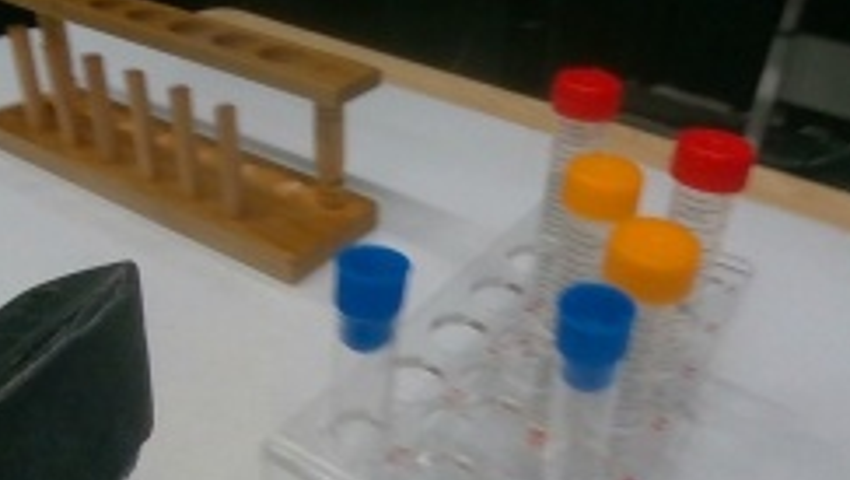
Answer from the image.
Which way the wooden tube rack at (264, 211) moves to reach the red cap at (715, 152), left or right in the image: right.
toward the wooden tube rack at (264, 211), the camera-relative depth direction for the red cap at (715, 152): farther
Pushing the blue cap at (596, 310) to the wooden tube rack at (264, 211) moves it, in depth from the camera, farther
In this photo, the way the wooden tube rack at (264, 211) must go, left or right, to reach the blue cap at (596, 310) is right.
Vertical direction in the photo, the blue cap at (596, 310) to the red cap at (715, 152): up.
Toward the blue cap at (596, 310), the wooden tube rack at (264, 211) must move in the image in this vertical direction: down.
